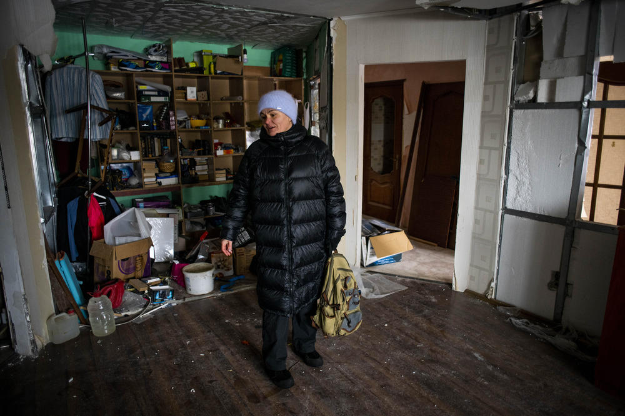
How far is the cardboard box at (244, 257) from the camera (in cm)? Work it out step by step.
Opposite edges: (245, 245), (245, 275)
True size ~ 29.5 cm
Size in the image = 275 - 245 = 30 px
Focal length ~ 400 px
Distance from the camera = focal length * true size / size in the image = 400 * 29.5 / 30 = 393.3 cm
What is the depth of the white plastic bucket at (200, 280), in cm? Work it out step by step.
Opposite edges: (198, 262), (198, 295)
True size ~ 28.8 cm
Size in the image = 295 - 262 = 33 px
Distance from the camera = focal length * true size / size in the image = 400 * 28.8 / 33 = 349.1 cm
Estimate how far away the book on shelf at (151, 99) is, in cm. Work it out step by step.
Opposite edges: (137, 99), (169, 99)
True size ~ 35.8 cm
Size in the image = 169 - 137 = 32 px
Distance from the camera = focal length * true size / size in the image = 400 * 35.8 / 32 = 447.5 cm
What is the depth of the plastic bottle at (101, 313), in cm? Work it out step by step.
Opposite edges: (97, 296), (104, 336)
True size ~ 29.2 cm
Size in the image = sqrt((104 - 97)**2 + (336 - 296)**2) = 41 px
Distance from the camera = focal length * true size / size in the image = 400 * 29.2 / 41 = 284.9 cm
